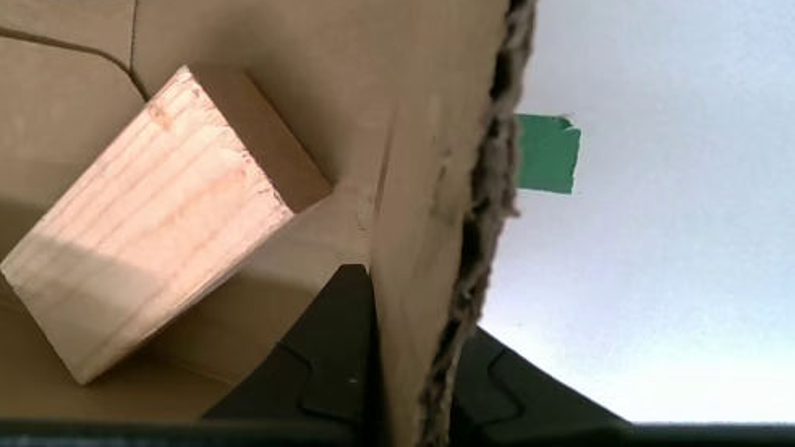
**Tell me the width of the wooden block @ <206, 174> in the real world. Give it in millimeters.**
61

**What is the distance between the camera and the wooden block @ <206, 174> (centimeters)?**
20.9

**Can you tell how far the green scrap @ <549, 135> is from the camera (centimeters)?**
21.3

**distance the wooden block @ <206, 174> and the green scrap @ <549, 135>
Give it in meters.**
0.116

